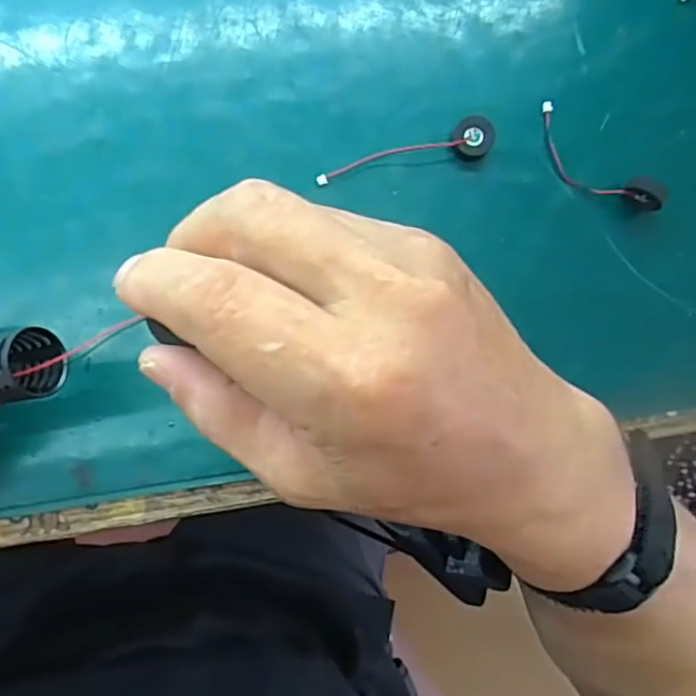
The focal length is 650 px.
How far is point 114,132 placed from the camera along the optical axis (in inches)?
12.05

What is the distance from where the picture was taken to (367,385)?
0.474ft

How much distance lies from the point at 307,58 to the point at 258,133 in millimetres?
47

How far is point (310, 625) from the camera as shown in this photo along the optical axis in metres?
0.433

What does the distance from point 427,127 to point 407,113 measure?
0.012m

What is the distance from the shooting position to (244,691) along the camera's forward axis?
34.5 cm

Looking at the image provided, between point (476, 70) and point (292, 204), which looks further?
point (476, 70)

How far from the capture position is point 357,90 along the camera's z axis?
32.7 cm

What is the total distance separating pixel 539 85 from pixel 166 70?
7.56 inches

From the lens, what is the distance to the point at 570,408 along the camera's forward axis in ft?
0.673

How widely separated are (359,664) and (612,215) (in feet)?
1.120

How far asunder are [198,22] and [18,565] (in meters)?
0.431

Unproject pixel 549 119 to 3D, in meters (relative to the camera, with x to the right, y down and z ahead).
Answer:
(0.107, -0.121, 0.343)

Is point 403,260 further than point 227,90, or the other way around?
point 227,90

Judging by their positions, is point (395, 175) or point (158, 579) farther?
point (158, 579)

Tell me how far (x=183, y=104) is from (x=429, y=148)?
124 millimetres

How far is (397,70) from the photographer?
1.083ft

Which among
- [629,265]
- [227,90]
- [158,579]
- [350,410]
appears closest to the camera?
[350,410]

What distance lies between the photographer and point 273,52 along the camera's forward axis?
1.052ft

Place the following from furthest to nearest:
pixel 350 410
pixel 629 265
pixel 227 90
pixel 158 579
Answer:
pixel 158 579
pixel 629 265
pixel 227 90
pixel 350 410

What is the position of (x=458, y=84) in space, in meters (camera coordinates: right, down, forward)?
(0.057, -0.137, 0.336)

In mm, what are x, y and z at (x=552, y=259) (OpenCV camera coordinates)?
(109, -47, 347)

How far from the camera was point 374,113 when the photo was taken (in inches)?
12.90
